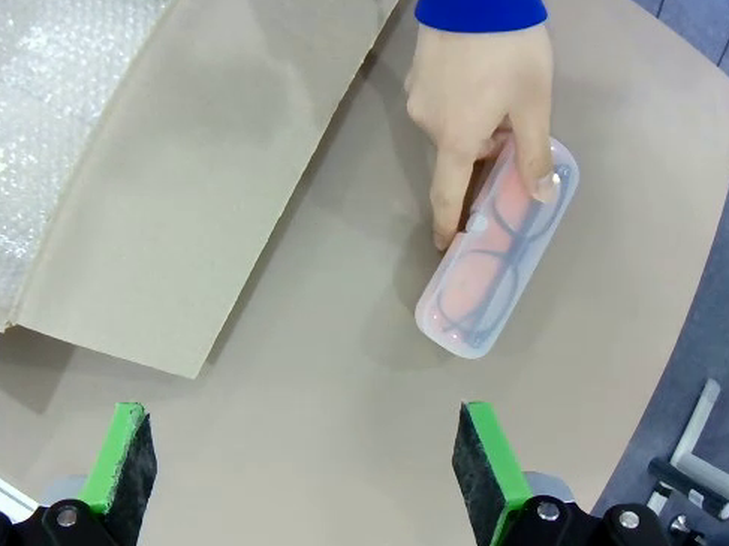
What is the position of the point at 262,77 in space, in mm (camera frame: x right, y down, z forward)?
(-60, -118, 308)

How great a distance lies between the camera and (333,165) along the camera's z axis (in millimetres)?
371

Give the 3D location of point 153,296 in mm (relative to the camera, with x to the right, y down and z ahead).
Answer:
(-127, 14, 309)

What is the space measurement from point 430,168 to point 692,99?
258mm

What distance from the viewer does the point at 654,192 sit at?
39.8 cm

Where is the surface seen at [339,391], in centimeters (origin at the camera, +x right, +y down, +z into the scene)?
(-1.8, 8.3, 37.6)

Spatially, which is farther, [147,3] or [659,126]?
[659,126]

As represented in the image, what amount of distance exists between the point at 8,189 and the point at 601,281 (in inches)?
17.95

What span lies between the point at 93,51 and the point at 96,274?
0.182 meters

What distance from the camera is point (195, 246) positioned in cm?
31.5

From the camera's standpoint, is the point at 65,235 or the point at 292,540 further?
the point at 292,540

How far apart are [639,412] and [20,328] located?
496mm

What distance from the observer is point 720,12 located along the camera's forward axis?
137.1 cm

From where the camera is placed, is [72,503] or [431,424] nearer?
[72,503]

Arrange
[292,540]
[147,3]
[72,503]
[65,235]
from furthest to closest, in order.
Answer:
[292,540] > [147,3] > [65,235] > [72,503]

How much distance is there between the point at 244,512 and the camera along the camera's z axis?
1.220ft

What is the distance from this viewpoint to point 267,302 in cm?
36.9

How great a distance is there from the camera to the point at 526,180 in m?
0.330

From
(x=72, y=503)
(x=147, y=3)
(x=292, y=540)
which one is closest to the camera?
(x=72, y=503)

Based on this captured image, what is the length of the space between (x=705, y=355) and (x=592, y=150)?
133.2 centimetres

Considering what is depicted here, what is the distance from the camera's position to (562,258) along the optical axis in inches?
15.36

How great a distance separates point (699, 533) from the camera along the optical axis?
1322 millimetres

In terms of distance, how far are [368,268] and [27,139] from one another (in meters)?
0.272
